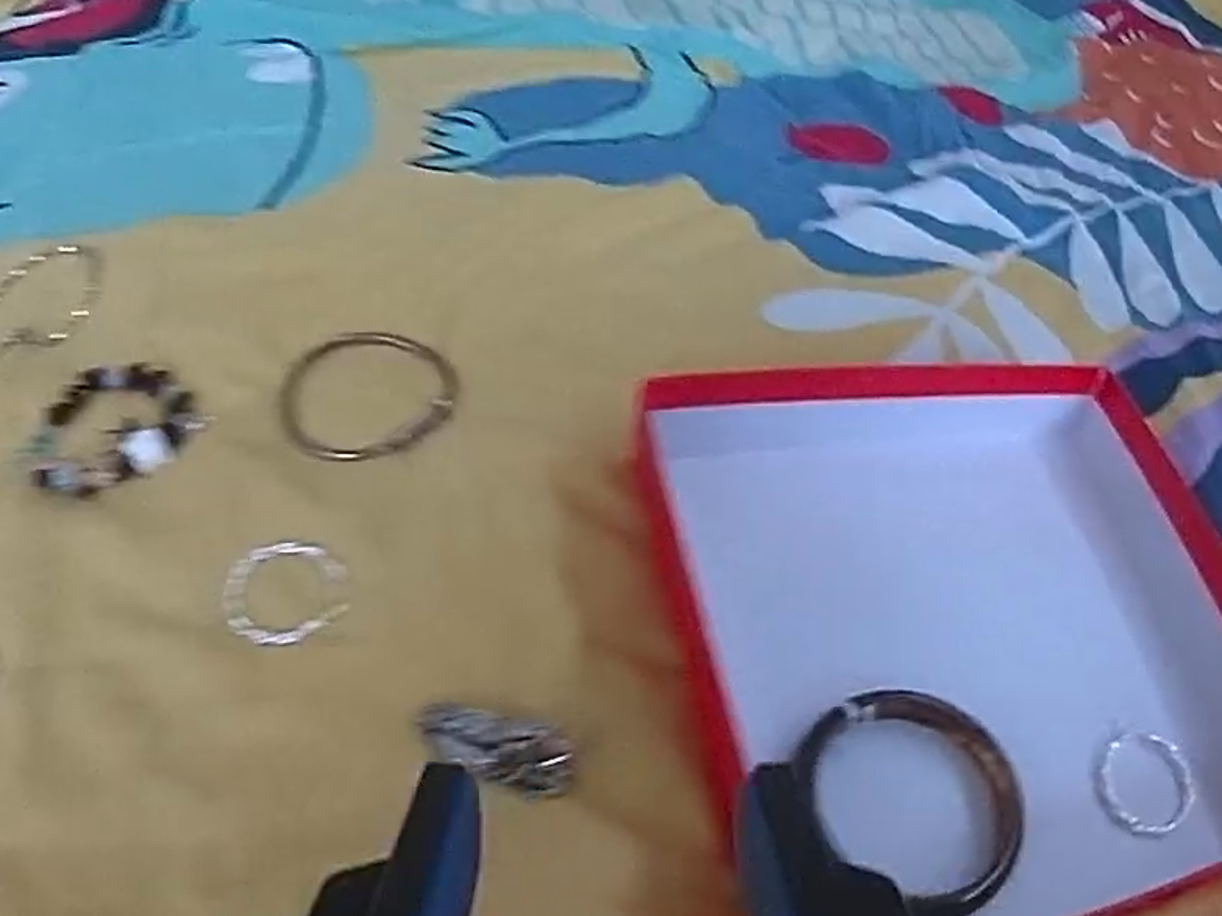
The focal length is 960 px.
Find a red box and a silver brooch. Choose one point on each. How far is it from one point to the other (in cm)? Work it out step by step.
Red box: at (1218, 551), depth ≈ 30.5 cm
Silver brooch: at (503, 749), depth ≈ 27.5 cm
Gap in the image plane ≈ 26.3 cm
Depth gap = 30.5 − 27.5 = 3.0 cm
Straight-line distance = √(gap in the image plane² + depth gap²) = √(26.3² + 3.0²) = 26.5 cm
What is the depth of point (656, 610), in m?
0.309
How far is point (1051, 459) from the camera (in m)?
0.373
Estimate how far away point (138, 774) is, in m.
0.257
